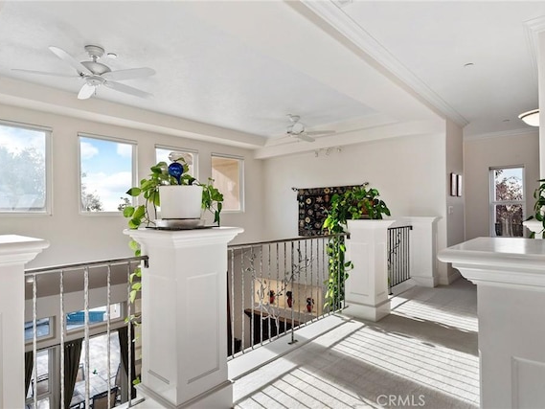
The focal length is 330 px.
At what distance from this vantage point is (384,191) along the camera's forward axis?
5.70 meters

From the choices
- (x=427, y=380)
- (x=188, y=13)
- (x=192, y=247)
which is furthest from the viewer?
(x=188, y=13)

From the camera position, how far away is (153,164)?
555 cm

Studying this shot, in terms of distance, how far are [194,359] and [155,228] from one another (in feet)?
2.23

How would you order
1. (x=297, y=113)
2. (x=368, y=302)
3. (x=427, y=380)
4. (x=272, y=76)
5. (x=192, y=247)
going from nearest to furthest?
(x=192, y=247) → (x=427, y=380) → (x=368, y=302) → (x=272, y=76) → (x=297, y=113)

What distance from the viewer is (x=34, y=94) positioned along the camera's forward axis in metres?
3.89

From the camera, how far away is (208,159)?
642 cm

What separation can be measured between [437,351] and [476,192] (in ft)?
16.0

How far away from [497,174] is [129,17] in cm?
658

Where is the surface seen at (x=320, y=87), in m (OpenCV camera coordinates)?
(0.61, -1.49, 4.19)

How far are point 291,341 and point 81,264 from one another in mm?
1704

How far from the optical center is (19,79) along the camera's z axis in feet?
12.3

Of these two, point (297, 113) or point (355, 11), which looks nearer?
point (355, 11)

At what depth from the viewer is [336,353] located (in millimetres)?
2422

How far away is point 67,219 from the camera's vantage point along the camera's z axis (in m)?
4.50

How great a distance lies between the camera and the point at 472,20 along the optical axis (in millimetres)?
2525

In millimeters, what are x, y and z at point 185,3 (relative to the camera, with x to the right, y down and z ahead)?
(-531, -1221, 1962)

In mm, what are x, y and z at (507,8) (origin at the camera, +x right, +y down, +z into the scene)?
(1670, -1400, 2383)

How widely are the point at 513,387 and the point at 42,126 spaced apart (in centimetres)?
525

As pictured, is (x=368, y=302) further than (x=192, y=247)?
Yes

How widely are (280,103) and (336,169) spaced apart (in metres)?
2.09

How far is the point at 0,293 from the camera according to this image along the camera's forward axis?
103 centimetres

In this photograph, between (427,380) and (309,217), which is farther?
(309,217)
